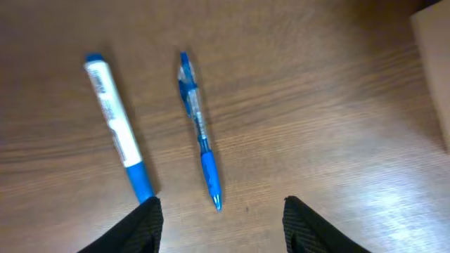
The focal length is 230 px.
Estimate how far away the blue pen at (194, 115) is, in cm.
20.4
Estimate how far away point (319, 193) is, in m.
0.21
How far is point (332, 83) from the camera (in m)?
0.20
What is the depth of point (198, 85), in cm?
20.4
